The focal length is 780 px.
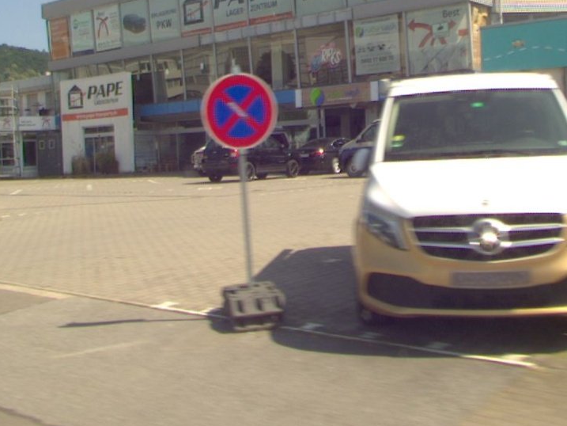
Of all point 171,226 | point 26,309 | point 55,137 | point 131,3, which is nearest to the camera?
point 26,309

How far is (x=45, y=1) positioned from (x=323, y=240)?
4453 cm

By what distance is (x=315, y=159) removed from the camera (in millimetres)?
31070

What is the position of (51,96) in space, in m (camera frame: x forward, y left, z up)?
(55.37, 16.56, 8.00)

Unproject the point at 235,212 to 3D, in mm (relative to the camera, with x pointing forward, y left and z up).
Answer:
(15234, 939, 11)

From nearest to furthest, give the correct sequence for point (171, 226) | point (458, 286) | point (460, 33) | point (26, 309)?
point (458, 286)
point (26, 309)
point (171, 226)
point (460, 33)

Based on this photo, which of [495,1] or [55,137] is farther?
[55,137]

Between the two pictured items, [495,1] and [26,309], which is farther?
[495,1]

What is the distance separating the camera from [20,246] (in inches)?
462

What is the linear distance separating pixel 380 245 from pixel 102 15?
147 feet

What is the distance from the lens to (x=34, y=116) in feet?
164

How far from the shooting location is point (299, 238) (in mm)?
11177

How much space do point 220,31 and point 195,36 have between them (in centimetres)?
187

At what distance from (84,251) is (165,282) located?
298 cm

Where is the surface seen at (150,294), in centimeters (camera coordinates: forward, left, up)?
(777, 131, -76)

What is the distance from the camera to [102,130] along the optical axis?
4640 centimetres

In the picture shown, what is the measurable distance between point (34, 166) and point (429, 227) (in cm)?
4895

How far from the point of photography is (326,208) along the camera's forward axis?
15551mm

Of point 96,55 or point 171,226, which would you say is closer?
point 171,226

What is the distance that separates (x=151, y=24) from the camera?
145 ft

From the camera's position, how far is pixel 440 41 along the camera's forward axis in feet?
107

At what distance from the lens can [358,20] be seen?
35.1 m

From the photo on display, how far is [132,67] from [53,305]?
153 feet
